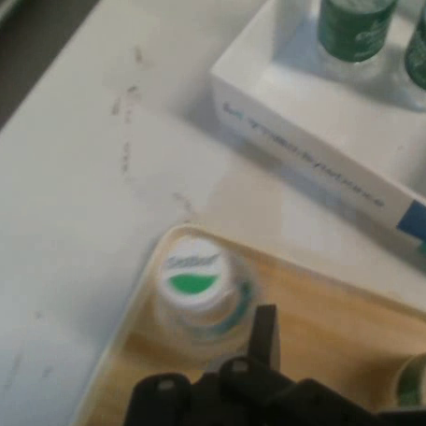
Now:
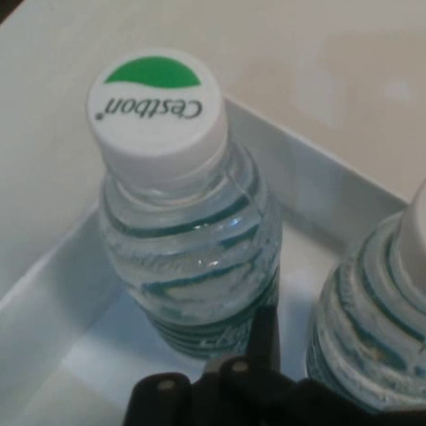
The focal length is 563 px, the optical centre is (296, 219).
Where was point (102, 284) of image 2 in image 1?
[284, 27]
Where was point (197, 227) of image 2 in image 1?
out of view
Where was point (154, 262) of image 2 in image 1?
out of view
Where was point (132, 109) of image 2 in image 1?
out of view
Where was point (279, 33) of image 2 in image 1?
out of view
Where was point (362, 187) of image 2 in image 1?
out of view
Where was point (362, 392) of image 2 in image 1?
out of view
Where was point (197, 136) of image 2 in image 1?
out of view
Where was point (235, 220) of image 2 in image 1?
out of view
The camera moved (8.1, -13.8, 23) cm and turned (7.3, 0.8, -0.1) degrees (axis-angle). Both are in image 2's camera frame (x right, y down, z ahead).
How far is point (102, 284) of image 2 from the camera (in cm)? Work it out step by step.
In image 1: (284, 27)
Lens distortion: small
Corrected for the turn = (284, 27) rotated by (-7.3, -0.8, 0.1) degrees = (277, 104)
Disparity in y = 104 - 284 = -180 px
Pixels from centre = 104 - 219 = -115 px
Depth = (focal length * move down - pixels from centre * move ahead) / disparity = (563 * (-13.8) - (-115) * 23) / (-180) = (-7769.4 - (-2645)) / (-180) = -5124.4 / (-180) = 28.5 cm
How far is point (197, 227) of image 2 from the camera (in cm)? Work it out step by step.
In image 1: out of view, so can't triangulate
Depth by eye: about 17.1 cm
